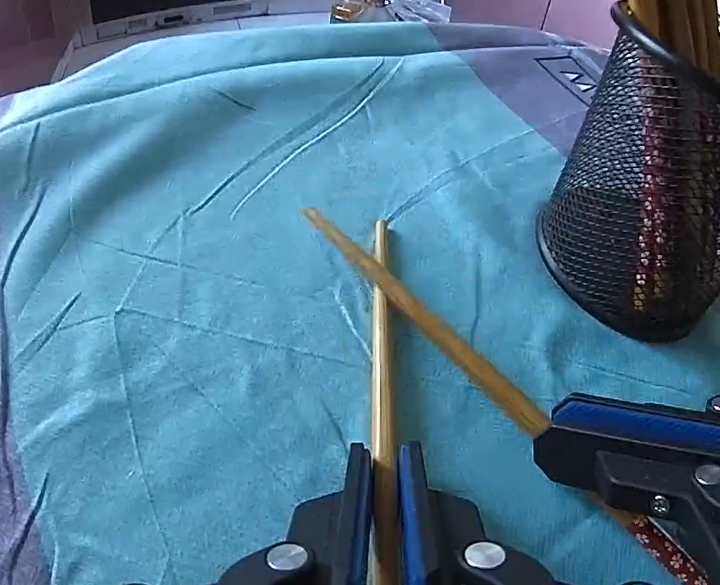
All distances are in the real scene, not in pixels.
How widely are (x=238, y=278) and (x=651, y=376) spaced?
0.144 meters

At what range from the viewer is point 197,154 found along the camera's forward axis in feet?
0.648

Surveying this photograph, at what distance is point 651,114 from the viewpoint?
0.397 ft

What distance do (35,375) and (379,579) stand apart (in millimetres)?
115

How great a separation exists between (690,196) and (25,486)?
0.674 ft

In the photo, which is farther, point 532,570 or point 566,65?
point 566,65

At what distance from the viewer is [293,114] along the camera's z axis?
220 mm

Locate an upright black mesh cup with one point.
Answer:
[663,228]

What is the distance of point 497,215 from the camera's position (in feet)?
0.631

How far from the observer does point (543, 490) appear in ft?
0.410

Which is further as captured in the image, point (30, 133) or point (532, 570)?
point (30, 133)

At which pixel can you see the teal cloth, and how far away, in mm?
(147, 310), 150 mm

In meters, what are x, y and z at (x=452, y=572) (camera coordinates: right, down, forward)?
(0.015, 0.047, 0.075)

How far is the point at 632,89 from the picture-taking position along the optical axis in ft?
0.408

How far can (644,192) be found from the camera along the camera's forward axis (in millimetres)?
135

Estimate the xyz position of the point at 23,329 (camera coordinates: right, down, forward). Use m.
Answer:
(-0.110, 0.010, 0.139)

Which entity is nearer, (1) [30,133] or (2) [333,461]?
(2) [333,461]

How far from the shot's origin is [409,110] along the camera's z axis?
235mm

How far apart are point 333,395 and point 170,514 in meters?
0.055
